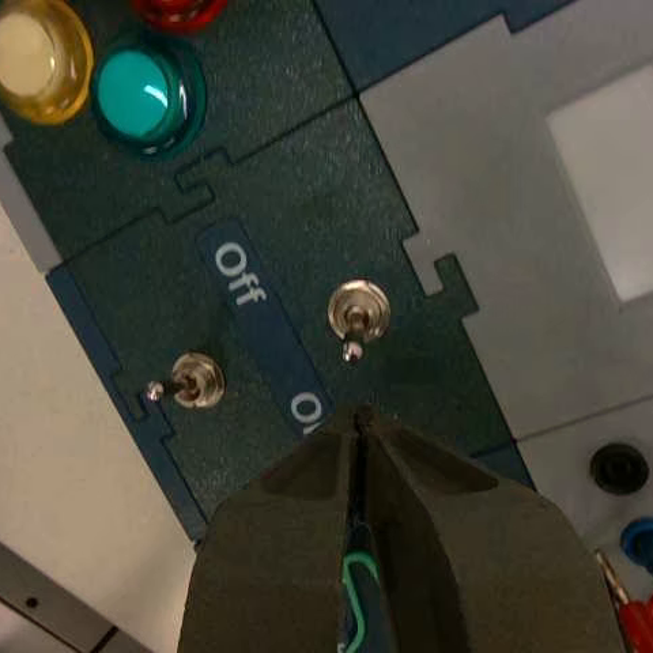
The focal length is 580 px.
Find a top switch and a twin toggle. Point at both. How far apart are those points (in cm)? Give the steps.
Top switch: at (354, 314), depth ≈ 15.6 cm
Twin toggle: at (189, 384), depth ≈ 16.8 cm
Gap across the image ≈ 5.1 cm
Depth gap = 16.8 - 15.6 = 1.2 cm
Straight-line distance = √(gap across the image² + depth gap²) = √(5.1² + 1.2²) = 5.2 cm
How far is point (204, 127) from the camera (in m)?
0.153
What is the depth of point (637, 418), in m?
0.147
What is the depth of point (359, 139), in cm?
14.5
